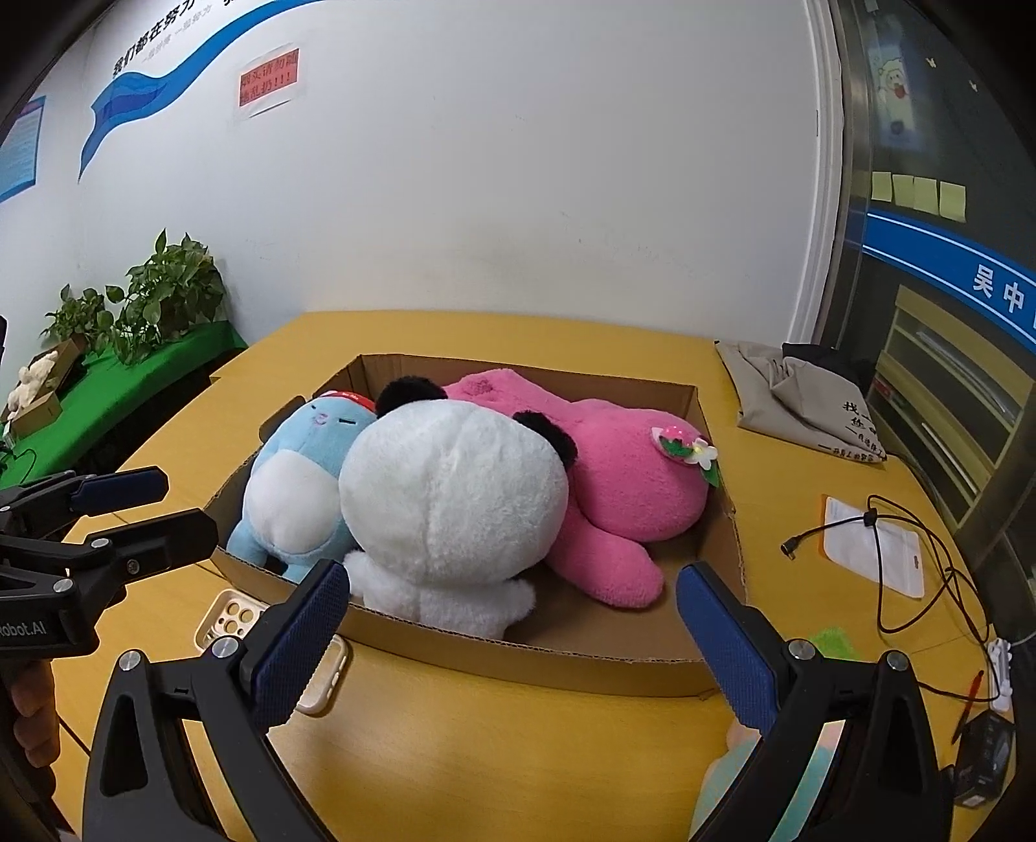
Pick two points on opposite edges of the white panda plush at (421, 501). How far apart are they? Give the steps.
Physical span ≈ 14.2 cm
Edge pixels: (339, 476), (553, 541)
Span in the image = √((553 − 339)² + (541 − 476)²) = 224 px
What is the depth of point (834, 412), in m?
0.51
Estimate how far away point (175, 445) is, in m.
0.47
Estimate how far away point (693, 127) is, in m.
0.56
